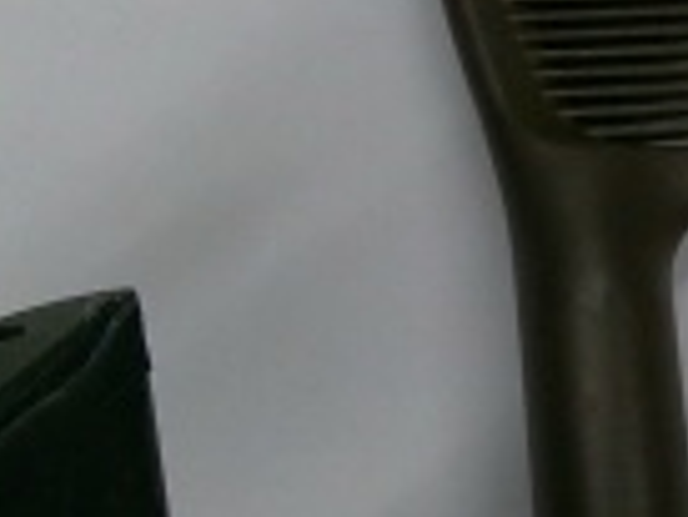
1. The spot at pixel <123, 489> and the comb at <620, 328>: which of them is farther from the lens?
comb at <620, 328>
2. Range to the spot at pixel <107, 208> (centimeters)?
15.2
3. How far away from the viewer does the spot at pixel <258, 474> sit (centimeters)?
14.0
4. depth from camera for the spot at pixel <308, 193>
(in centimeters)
14.7
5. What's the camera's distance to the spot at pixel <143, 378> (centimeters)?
9.7
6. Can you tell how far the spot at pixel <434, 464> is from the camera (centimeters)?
13.6
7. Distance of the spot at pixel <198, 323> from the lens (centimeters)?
14.6
